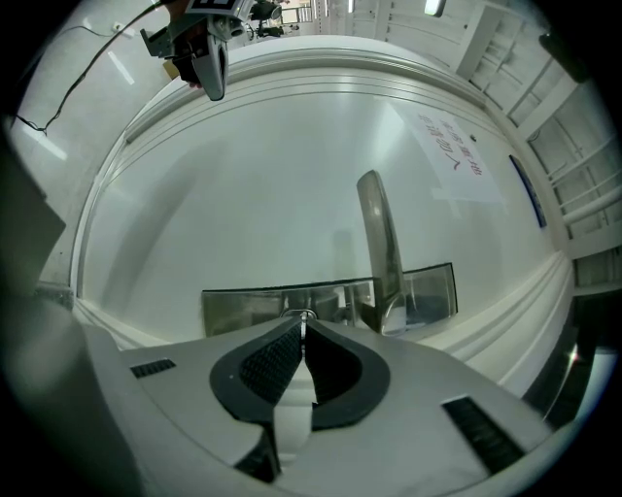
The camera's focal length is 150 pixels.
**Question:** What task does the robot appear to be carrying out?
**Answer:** Operating a door handle

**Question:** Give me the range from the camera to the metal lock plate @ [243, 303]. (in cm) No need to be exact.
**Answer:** 16 centimeters.

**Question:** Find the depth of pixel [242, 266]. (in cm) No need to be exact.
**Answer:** 17 centimeters.

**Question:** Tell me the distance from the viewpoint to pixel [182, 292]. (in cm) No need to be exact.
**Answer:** 17 centimeters.

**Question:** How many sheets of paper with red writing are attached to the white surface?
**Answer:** One sheet

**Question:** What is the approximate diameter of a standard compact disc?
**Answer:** About 12 centimetres

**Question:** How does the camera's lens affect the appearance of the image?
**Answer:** The image has strong fisheye distortion, with straight edges appearing curved and the corners darkened.

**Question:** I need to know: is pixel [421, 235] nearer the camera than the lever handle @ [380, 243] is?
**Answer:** No.

